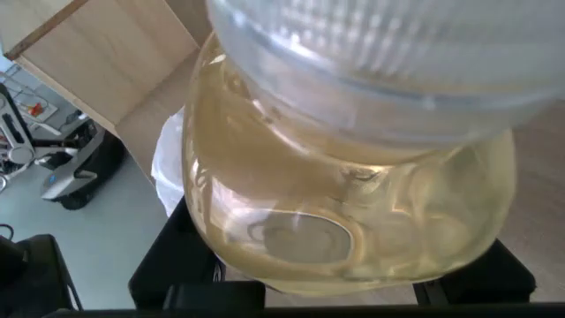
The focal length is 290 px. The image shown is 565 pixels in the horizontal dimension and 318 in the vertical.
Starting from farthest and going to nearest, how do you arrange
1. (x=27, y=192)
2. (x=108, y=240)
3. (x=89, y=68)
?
(x=27, y=192)
(x=108, y=240)
(x=89, y=68)

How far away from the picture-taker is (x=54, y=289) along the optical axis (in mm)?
506

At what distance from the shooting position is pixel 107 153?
73.79 inches

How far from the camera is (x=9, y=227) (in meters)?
1.96

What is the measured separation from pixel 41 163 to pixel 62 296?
6.299 ft

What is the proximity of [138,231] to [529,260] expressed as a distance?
1671 mm

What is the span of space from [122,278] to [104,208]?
549mm

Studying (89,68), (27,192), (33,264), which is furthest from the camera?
(27,192)

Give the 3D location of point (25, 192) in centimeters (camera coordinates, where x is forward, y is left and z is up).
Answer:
(220.7, 199.3, -26.1)

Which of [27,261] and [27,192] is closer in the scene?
[27,261]

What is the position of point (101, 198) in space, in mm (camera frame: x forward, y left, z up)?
(1836, 1161, -256)

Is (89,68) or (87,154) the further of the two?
(87,154)

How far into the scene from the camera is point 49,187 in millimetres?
1774

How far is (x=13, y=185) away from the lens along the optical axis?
231.7 centimetres

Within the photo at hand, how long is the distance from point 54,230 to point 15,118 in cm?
71.0

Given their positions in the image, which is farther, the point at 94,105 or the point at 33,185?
the point at 33,185

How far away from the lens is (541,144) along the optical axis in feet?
1.17

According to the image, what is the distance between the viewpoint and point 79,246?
5.419 ft

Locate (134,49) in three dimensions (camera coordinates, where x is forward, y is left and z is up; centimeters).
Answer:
(73.4, 38.0, 28.0)

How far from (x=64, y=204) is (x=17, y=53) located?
5.147 ft

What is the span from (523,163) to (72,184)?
215.1 cm

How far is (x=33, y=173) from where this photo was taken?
2.32m

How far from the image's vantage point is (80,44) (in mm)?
661
